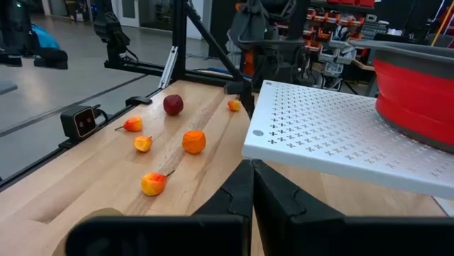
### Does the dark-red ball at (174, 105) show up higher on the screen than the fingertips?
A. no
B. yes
B.

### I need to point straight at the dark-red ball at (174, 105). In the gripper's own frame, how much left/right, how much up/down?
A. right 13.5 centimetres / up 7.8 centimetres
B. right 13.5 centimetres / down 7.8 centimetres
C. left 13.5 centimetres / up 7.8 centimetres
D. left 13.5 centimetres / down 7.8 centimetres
D.

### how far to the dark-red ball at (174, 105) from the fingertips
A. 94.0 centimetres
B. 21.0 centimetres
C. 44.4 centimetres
C.

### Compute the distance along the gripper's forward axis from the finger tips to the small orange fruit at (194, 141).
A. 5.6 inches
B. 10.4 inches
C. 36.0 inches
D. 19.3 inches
B.

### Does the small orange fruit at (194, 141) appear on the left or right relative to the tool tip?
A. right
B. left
B.

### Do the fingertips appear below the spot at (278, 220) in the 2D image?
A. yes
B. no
B.

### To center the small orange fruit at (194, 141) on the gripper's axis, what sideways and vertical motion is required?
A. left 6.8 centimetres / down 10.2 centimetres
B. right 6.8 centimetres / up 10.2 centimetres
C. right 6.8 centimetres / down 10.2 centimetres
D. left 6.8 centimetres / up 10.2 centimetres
A.

